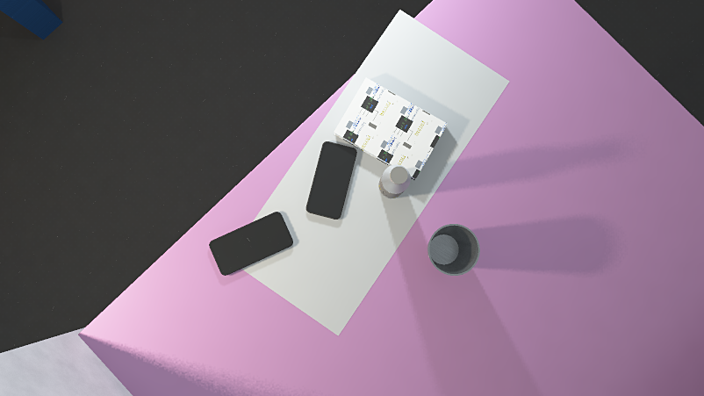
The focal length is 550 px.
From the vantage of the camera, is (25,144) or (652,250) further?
(25,144)

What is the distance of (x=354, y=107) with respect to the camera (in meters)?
1.09

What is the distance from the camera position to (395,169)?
938 millimetres

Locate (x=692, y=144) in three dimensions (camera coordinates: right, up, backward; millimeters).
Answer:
(673, 106, -1112)

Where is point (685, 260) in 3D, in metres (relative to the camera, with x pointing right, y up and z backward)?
(0.649, -0.122, -1.092)

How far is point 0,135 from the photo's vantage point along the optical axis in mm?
1969

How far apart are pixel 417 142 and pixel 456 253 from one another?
0.751 feet

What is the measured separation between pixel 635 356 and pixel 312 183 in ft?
2.31

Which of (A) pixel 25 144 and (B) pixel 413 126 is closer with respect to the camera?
(B) pixel 413 126

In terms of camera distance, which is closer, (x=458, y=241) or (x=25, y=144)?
(x=458, y=241)

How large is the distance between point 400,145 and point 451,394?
0.49 meters

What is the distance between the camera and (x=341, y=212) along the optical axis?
3.557ft

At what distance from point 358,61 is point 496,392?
130.5 centimetres

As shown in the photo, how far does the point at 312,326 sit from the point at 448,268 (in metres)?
0.28

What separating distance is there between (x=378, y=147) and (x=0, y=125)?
159.5cm

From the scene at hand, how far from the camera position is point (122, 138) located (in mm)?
1973

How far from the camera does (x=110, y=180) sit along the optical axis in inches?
77.12

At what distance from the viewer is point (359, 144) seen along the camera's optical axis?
1.08 metres

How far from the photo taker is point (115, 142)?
1.97 metres

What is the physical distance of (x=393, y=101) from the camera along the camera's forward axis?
3.577 ft

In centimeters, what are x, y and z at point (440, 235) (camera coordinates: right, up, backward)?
(17.3, -7.4, -108.7)
